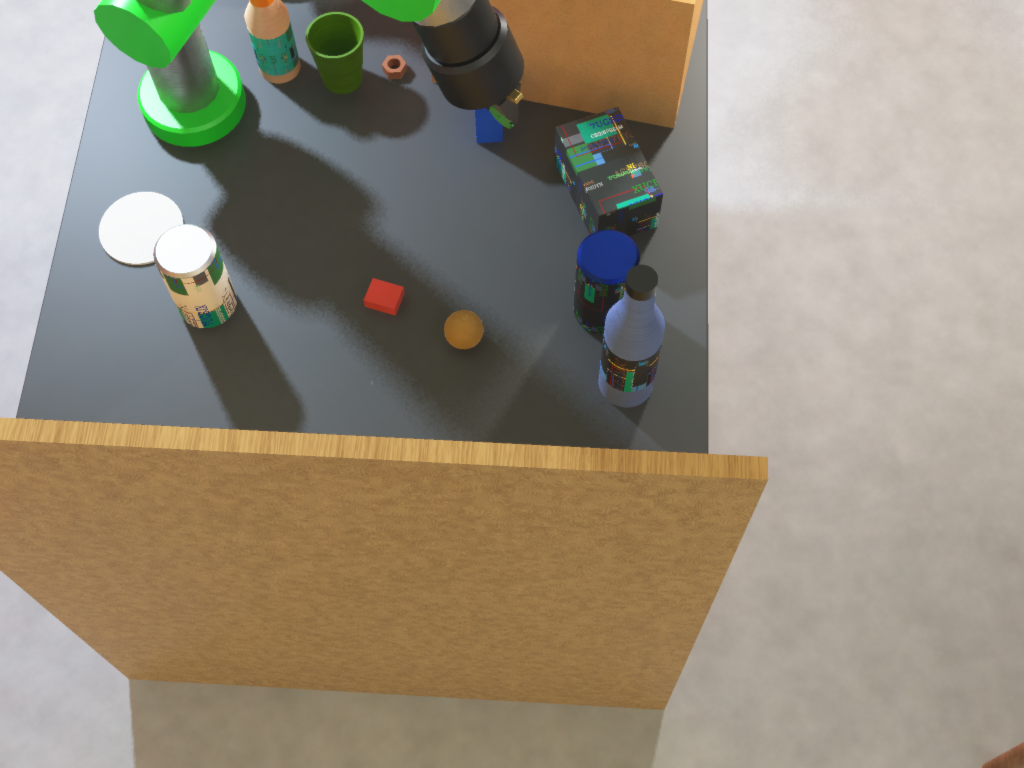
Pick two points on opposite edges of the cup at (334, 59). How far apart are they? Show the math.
Actual size ≈ 9.3 cm
Edge pixels: (334, 12), (334, 92)
Size in the image = 92 - 12 = 80 px
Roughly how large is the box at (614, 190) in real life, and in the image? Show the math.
Actual size ≈ 14.3 cm
Edge pixels: (580, 119), (635, 233)
Size in the image = √((635 - 580)² + (233 - 119)²) = 127 px
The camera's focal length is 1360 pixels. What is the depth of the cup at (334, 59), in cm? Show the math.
Distance = focal length × actual size / size in the image = 1360 × 9.3 / 80 = 158.1 cm
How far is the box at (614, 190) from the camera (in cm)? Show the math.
Distance = focal length × actual size / size in the image = 1360 × 14.3 / 127 = 153.1 cm
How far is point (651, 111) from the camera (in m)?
1.609
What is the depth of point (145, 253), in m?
1.557
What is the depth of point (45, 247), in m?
2.267
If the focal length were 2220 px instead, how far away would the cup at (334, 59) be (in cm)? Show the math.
Distance = focal length × actual size / size in the image = 2220 × 9.3 / 80 = 258.1 cm
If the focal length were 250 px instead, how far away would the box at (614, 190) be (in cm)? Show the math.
Distance = focal length × actual size / size in the image = 250 × 14.3 / 127 = 28.1 cm
